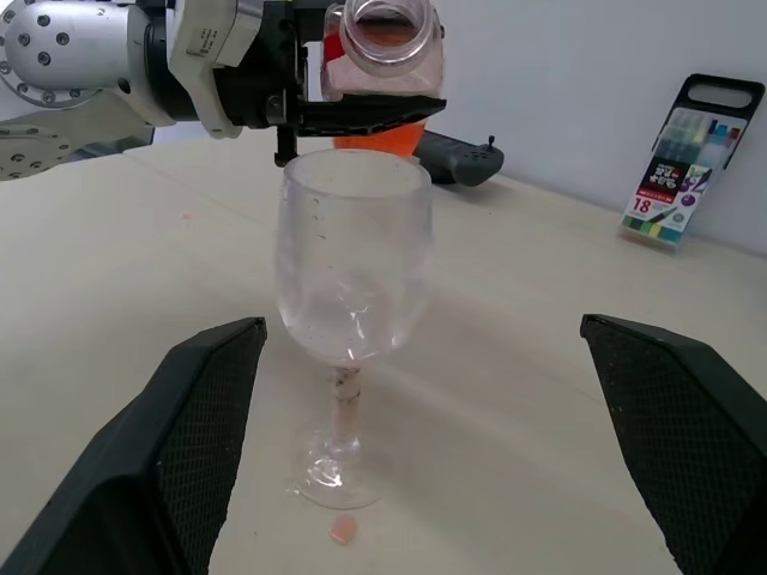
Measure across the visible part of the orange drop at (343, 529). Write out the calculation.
True span ≈ 1.4 cm
Endpoints: (339, 541), (349, 515)
Span in the image = √((349 - 339)² + (541 - 515)²) = 28 px
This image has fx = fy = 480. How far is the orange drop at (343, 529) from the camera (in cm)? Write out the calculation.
Distance from the camera = focal length × true span / span in the image = 480 × 1.4 / 28 = 24.0 cm
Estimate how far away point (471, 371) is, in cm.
34.6
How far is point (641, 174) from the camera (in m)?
0.547
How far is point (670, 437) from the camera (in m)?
0.074
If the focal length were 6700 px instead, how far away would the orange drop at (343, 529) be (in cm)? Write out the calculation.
Distance from the camera = focal length × true span / span in the image = 6700 × 1.4 / 28 = 335.0 cm
